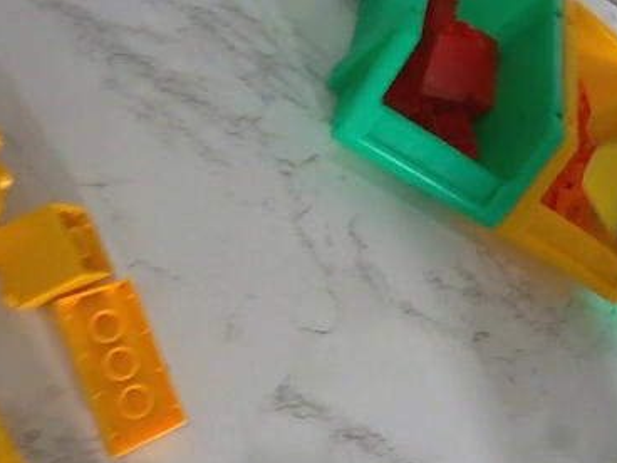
Input: Determine whether the orange lego at 104,326 is narrower than 1 cm.
Output: no
Input: How much distance separates the camera from the orange lego at 104,326, in centimetres? No need to be exact.
Output: 26 cm
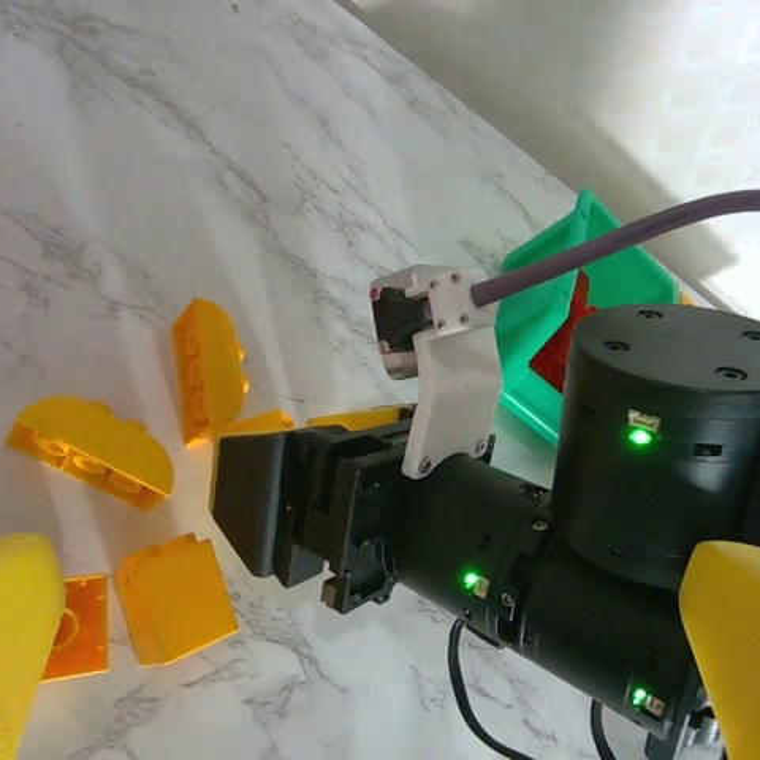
Input: How much distance separates the camera from the curved orange lego at 73,434, in centimetres? No need to be exact.
Output: 23 cm
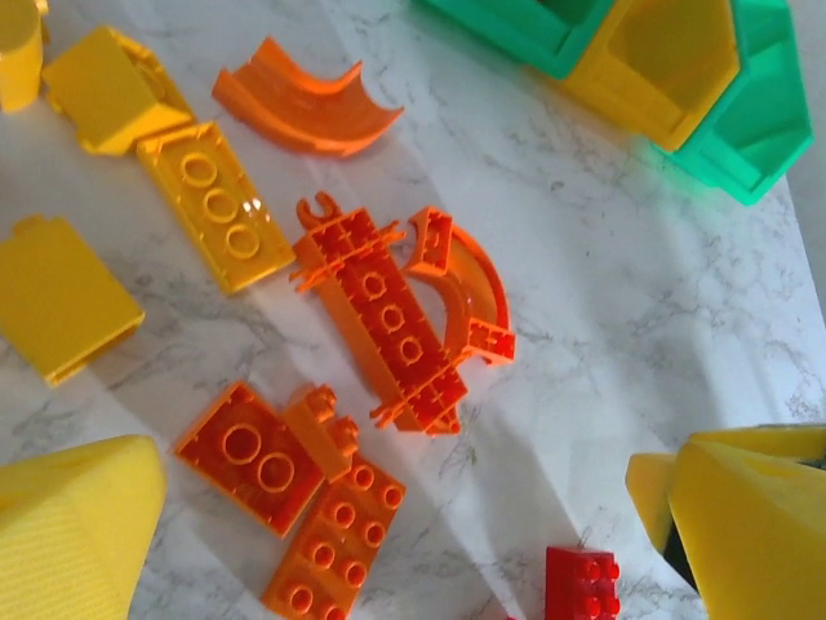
Input: How much distance separates the camera from the small yellow block at 190,162, in centimetres? No need to be exact.
Output: 20 cm
